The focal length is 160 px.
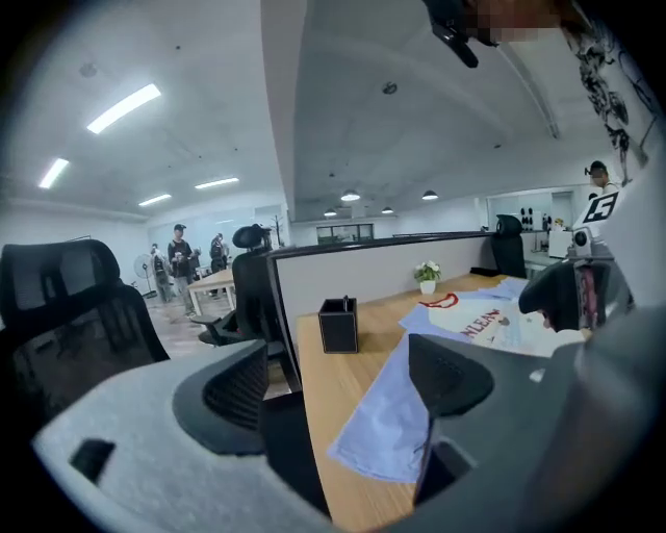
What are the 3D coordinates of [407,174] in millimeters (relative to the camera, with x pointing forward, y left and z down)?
(5291, -2647, -3418)

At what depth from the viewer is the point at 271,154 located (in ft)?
11.570

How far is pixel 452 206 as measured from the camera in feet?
16.624

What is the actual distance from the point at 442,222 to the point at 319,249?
6541 millimetres

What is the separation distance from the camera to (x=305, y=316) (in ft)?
1.893

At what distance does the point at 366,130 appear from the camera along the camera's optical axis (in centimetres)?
295.5

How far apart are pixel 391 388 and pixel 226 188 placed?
5988 millimetres

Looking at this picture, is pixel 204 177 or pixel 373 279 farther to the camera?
pixel 204 177

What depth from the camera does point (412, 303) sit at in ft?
1.942

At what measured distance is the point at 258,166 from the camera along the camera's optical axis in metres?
3.877

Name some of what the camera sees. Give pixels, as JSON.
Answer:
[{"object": "cuff", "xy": [386, 427]}]

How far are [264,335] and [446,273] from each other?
1198 millimetres

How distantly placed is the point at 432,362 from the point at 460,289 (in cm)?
80.0

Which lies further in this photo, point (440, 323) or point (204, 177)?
point (204, 177)

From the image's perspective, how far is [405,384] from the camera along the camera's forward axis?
0.237 m

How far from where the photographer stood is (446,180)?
4.989 meters

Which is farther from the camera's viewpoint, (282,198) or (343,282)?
(282,198)

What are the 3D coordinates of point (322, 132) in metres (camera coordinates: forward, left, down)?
(2.931, 0.370, -2.942)
